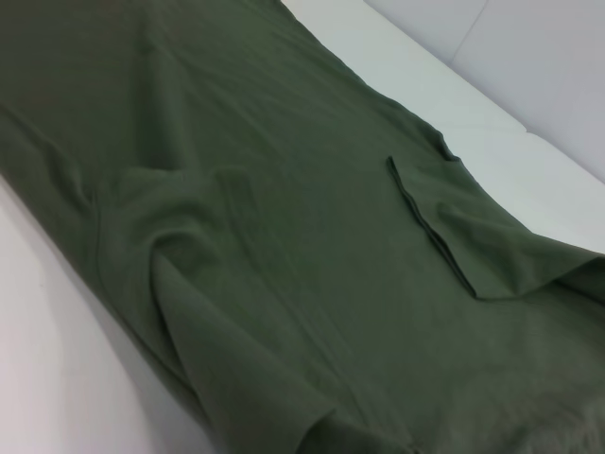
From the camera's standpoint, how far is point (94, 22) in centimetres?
49.6

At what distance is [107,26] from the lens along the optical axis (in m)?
0.503

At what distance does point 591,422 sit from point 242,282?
0.230 meters

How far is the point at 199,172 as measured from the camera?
380mm

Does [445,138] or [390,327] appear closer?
[390,327]

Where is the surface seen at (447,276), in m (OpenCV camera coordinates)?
(0.110, 0.033, 0.420)

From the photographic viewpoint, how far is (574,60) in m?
0.862

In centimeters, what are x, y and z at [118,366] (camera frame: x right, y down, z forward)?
(-7.4, 5.7, 24.2)

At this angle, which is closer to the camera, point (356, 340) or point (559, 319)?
point (356, 340)

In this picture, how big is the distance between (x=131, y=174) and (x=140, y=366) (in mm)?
133

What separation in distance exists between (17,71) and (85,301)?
20.4 centimetres

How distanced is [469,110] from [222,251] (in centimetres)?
62.0

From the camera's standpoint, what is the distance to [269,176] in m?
0.422

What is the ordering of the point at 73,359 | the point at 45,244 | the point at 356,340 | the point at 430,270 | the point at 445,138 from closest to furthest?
the point at 73,359, the point at 45,244, the point at 356,340, the point at 430,270, the point at 445,138

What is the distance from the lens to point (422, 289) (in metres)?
0.390

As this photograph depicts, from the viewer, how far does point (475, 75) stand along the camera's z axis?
3.220 feet

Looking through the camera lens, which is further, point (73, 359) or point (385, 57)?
point (385, 57)

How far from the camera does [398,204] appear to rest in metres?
0.475

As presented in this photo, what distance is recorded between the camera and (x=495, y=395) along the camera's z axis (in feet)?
1.095

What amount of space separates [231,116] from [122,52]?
10.3 cm

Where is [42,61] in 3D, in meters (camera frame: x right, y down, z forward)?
(-0.178, -0.118, 0.407)

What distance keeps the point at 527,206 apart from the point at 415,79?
29.7 centimetres

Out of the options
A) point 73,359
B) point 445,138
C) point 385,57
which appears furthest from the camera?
point 385,57
